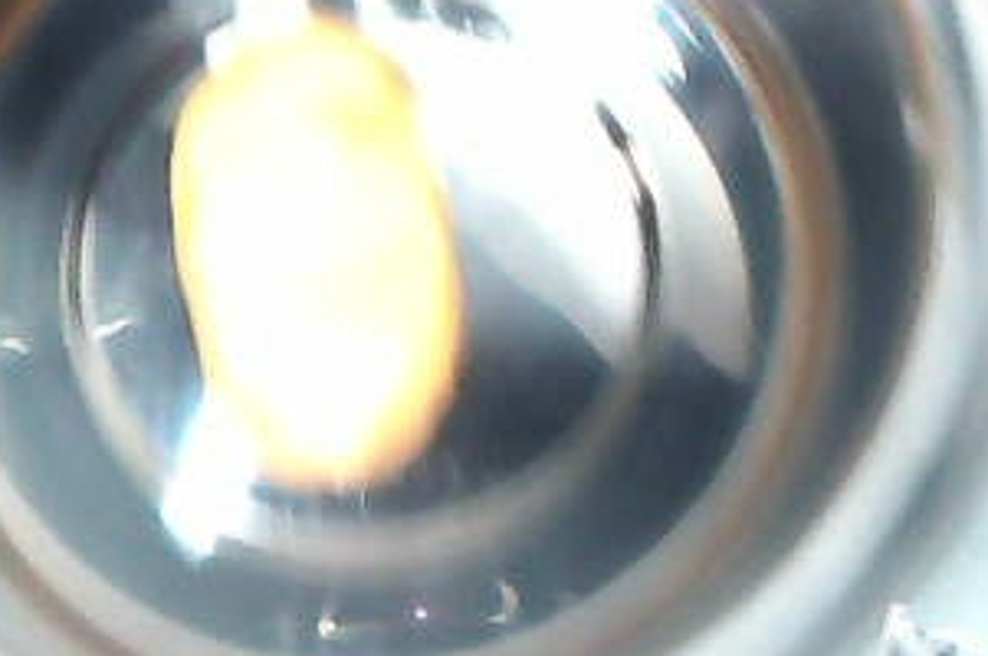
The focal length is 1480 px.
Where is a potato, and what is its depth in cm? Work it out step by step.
Position in the image: (316, 257)
Edge pixels: (260, 36), (378, 480)
Apparent size = √((378 - 260)² + (480 - 36)²) = 459 px
Physical size ≈ 8.6 cm
Distance from the camera = focal length × physical size / apparent size = 1480 × 8.6 / 459 = 27.7 cm
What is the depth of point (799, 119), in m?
0.297
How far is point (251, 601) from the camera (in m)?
0.314
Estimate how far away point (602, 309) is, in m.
0.335
